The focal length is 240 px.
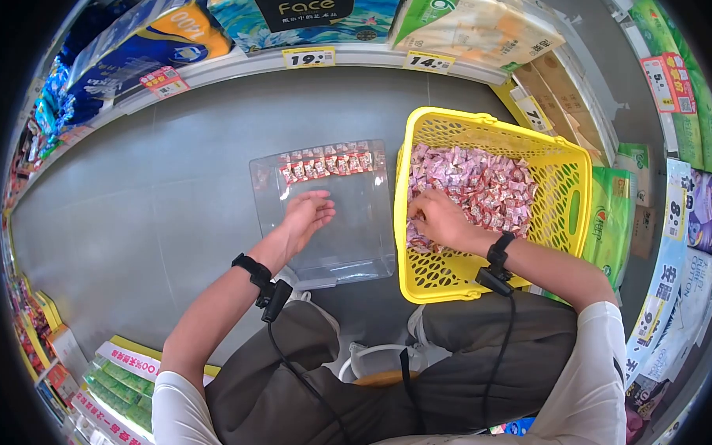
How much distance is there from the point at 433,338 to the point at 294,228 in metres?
0.402

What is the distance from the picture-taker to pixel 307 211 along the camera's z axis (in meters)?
0.409

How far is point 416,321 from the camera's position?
0.607 m

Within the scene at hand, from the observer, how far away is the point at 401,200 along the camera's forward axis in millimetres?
331

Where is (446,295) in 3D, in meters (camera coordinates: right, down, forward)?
(0.152, 0.123, 0.375)

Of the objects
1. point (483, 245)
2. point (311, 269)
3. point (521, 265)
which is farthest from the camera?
point (311, 269)

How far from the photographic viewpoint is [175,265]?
2.159ft

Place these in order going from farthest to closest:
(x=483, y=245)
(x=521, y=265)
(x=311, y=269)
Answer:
(x=311, y=269), (x=483, y=245), (x=521, y=265)

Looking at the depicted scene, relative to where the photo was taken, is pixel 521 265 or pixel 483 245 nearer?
pixel 521 265

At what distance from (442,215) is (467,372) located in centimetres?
28.0

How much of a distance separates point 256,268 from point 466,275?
1.234 ft

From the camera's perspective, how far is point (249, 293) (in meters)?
0.304

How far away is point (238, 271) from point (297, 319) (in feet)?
0.650

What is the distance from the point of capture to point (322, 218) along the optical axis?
1.599 ft

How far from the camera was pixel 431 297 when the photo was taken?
0.372 meters

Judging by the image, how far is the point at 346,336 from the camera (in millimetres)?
658

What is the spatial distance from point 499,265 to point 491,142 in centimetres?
35.9

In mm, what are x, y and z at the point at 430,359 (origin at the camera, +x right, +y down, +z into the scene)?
(203, 379, 566)

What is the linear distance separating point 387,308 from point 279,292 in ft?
1.228

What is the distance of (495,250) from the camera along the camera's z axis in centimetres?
32.4

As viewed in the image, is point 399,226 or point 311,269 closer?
point 399,226

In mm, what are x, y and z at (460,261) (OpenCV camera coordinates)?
(228, 84, 487)
